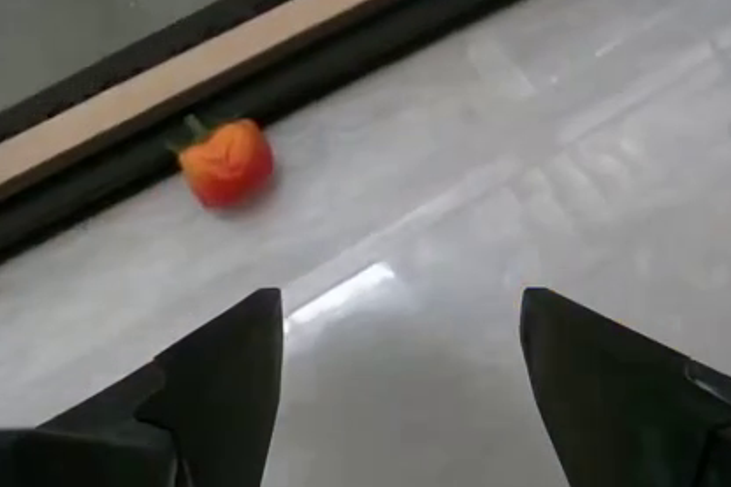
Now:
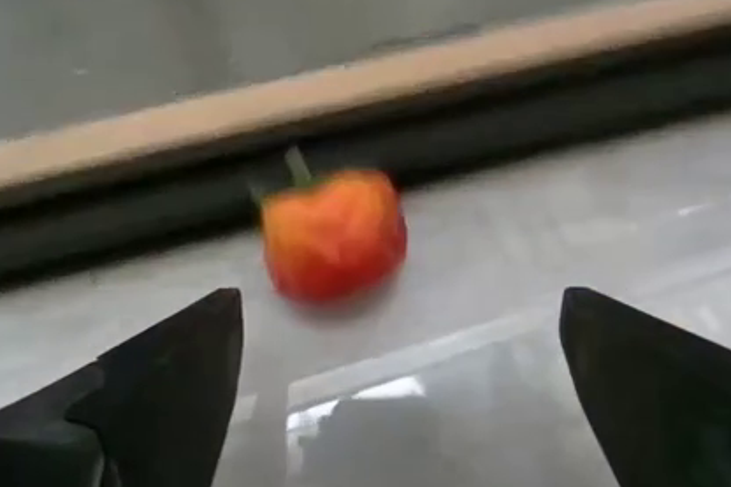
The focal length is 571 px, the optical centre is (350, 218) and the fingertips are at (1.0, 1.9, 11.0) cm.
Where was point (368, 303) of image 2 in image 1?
[263, 199]
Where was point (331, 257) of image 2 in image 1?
[226, 177]
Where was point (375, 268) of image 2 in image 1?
[255, 177]
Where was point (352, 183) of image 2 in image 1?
[228, 131]
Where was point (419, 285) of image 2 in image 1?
[309, 181]
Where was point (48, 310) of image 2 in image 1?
[62, 252]
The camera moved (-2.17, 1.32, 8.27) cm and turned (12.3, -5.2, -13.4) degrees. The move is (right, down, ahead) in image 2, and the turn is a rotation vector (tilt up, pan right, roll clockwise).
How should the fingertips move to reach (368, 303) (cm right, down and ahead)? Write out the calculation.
Match in image 1: (263, 199)
Lens distortion: small
Corrected for the turn = (263, 199) rotated by (-12.3, 5.2, 13.4) degrees = (307, 307)
Shift in x = 307 - 368 = -61 px
Pixels from centre = 307 - 350 = -43 px
Depth = (focal length * move right - pixels from centre * move ahead) / shift = (571 * (-2.17) - (-43) * 8.27) / (-61) = (-1239.07 - (-355.61)) / (-61) = -883.46 / (-61) = 14.5 cm
Right of the camera = (x - centre x) * depth / focal length = (368 - 350) * 14.5 / 571 = 0.5 cm
Down from the camera = (y - centre y) * depth / focal length = (303 - 218) * 14.5 / 571 = 2.2 cm
Offset = (right, down, depth) - fingertips = (0.5, 2.2, 14.5) - (1.0, 1.9, 11.0) = (-0.5, 0.3, 3.5) cm
Between the fingers? no
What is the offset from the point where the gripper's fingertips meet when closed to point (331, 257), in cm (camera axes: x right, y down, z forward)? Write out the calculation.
Match in image 1: (226, 177)
Lens distortion: small
Corrected for the turn = (226, 177) rotated by (-12.3, 5.2, 13.4) degrees = (277, 277)
Shift in x = 277 - 331 = -54 px
Pixels from centre = 277 - 350 = -73 px
Depth = (focal length * move right - pixels from centre * move ahead) / shift = (571 * (-2.17) - (-73) * 8.27) / (-54) = (-1239.07 - (-603.71)) / (-54) = -635.36 / (-54) = 11.8 cm
Right of the camera = (x - centre x) * depth / focal length = (331 - 350) * 11.8 / 571 = -0.4 cm
Down from the camera = (y - centre y) * depth / focal length = (257 - 218) * 11.8 / 571 = 0.8 cm
Offset = (right, down, depth) - fingertips = (-0.4, 0.8, 11.8) - (1.0, 1.9, 11.0) = (-1.4, -1.1, 0.8) cm
Between the fingers? maybe
